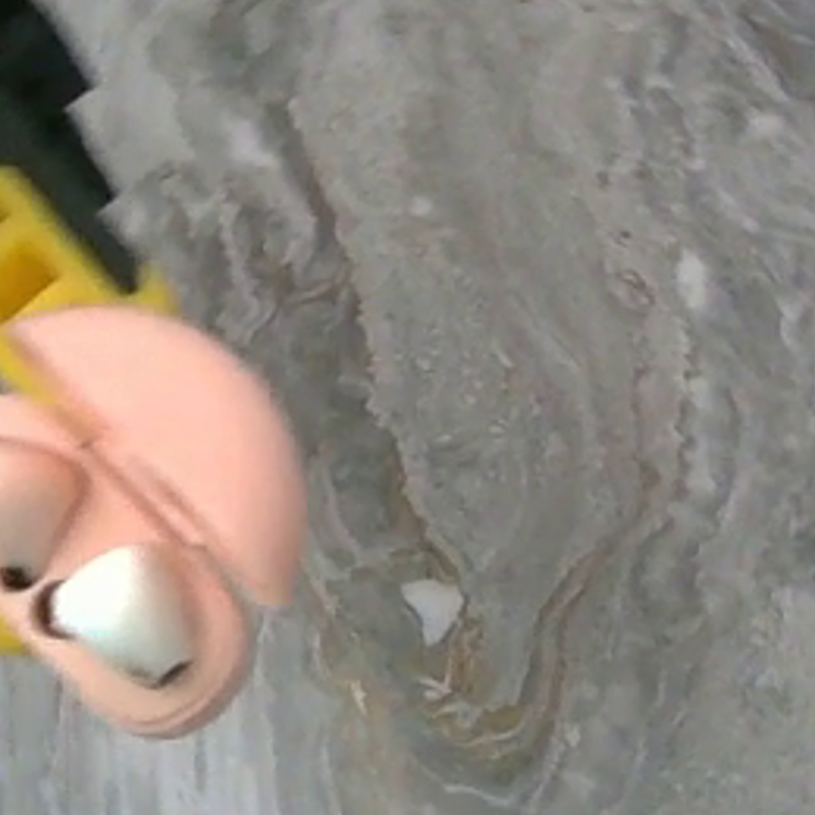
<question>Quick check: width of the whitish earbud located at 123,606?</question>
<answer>1.5 centimetres</answer>
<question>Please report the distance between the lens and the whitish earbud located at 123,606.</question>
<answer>13.7 centimetres</answer>
